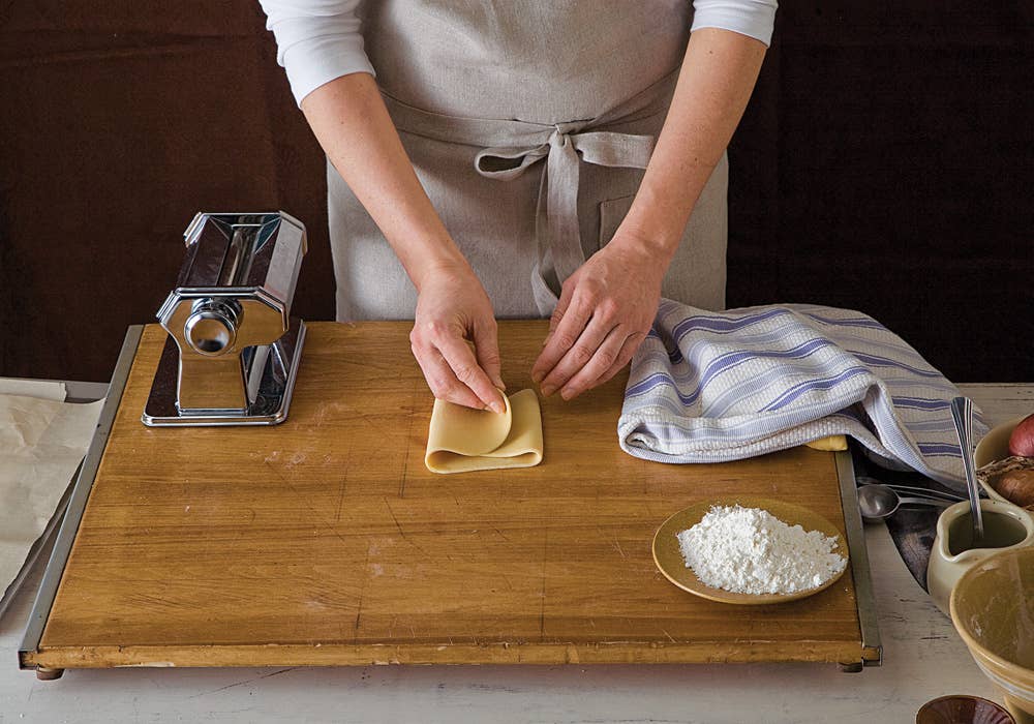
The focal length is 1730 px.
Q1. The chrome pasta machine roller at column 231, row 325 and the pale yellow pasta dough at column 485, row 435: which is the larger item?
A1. the chrome pasta machine roller

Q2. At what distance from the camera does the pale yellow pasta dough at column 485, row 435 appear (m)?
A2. 1.77 meters

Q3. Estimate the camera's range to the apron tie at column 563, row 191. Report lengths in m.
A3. 2.01 meters

